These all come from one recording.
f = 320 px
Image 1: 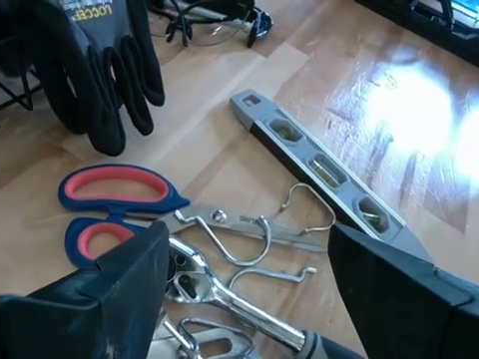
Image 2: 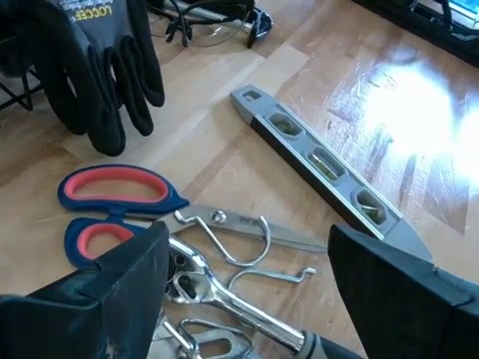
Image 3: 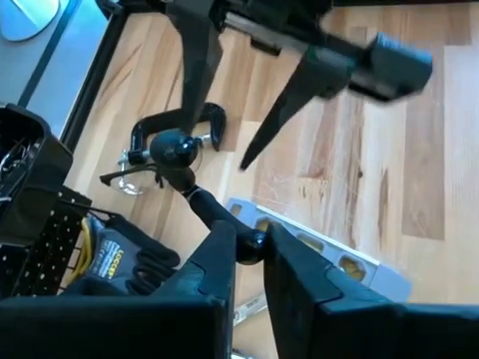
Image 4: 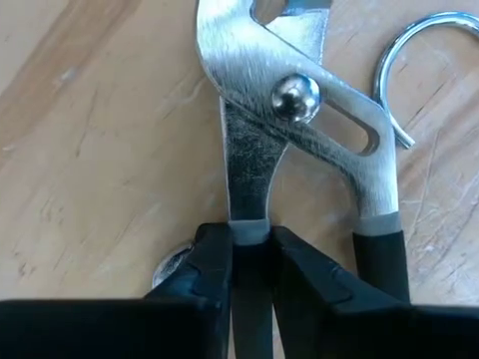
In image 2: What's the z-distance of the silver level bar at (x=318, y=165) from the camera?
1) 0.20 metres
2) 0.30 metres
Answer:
2
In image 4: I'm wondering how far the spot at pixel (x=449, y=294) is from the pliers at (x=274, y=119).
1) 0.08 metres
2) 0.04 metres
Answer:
1
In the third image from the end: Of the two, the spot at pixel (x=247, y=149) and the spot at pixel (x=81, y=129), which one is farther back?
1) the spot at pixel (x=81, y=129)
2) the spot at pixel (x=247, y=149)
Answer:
2
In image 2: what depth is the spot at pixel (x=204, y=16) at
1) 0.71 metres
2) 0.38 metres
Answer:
2
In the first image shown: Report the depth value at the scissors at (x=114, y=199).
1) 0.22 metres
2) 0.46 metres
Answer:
1
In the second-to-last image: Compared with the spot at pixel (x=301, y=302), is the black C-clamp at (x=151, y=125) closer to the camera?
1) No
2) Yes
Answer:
1
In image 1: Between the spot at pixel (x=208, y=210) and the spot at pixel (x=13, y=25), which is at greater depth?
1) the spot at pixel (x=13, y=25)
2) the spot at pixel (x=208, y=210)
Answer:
2
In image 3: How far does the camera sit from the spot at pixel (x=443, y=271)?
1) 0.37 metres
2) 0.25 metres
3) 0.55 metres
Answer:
1
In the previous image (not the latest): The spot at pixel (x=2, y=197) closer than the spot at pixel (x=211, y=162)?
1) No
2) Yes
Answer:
2
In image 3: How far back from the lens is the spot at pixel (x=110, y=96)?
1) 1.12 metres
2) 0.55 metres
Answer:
2
